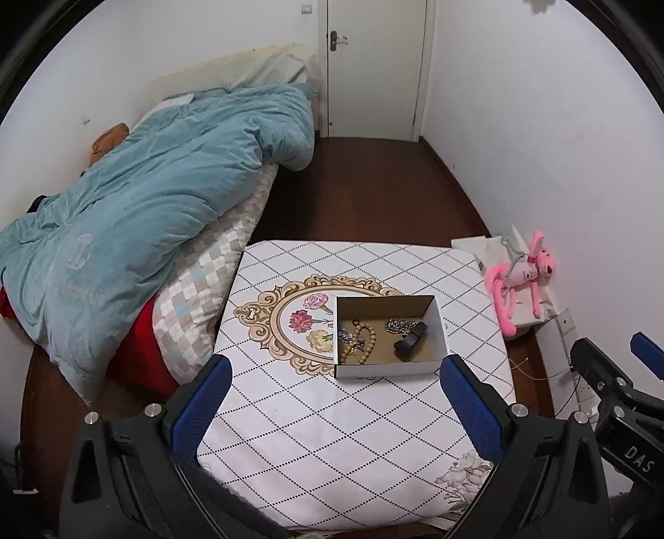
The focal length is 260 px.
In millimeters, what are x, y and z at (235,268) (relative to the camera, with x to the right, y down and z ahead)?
(-231, -34, 566)

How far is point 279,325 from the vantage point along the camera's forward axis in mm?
463

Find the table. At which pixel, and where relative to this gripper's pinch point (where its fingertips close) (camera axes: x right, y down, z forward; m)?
[332,435], offset (-0.002, 0.203, 0.213)

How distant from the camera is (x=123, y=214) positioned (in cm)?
37.4

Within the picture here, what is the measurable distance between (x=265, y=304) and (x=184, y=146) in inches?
24.45

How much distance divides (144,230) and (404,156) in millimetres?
1978

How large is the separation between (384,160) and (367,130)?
517 mm

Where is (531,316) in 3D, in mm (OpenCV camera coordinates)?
(734, 127, 735)

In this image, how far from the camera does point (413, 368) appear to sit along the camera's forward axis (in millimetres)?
371

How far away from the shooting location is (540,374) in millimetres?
731

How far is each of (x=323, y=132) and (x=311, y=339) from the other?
2.17 m

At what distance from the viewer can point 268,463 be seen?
0.31 metres

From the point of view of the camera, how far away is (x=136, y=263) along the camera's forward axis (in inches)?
14.57

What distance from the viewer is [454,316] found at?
473mm

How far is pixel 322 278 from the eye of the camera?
1.738ft

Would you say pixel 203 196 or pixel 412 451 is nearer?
pixel 412 451

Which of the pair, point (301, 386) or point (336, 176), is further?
point (336, 176)

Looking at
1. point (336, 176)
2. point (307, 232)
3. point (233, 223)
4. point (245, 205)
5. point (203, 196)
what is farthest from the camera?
point (336, 176)
